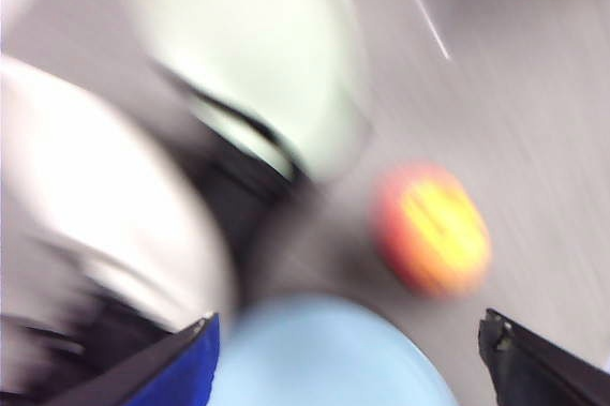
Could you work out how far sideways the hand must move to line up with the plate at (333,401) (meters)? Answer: 0.012 m to the left
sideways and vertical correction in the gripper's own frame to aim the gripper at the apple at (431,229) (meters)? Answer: 0.055 m to the right, 0.045 m down
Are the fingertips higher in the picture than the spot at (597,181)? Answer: no
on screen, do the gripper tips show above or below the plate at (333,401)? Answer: above
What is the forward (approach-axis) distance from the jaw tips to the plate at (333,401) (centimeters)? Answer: 16.9 cm
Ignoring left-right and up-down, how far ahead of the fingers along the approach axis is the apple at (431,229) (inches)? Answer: 7.7 in
